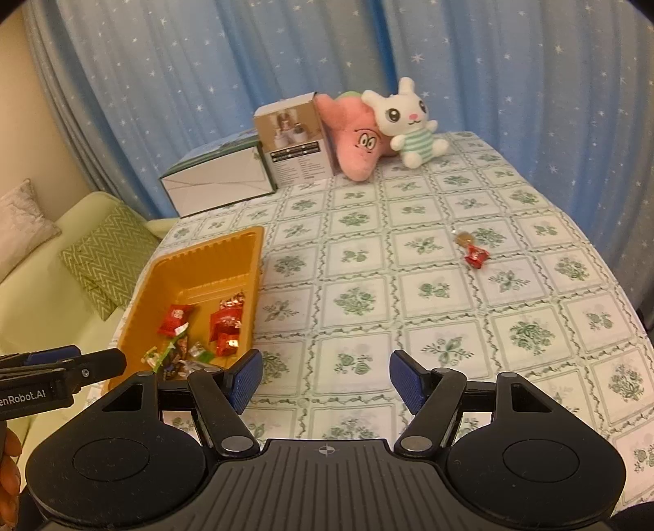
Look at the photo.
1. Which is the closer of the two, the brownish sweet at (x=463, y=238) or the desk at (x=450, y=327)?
desk
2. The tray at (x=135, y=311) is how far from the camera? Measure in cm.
39.3
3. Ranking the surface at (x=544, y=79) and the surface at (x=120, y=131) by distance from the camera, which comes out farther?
surface at (x=120, y=131)
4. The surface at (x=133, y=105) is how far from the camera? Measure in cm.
95.2
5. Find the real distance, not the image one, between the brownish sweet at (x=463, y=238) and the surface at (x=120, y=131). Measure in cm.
143.8
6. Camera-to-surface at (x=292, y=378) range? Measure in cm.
33.1
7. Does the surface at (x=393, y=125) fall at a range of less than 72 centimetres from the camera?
Yep.
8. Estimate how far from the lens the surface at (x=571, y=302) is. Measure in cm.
28.6
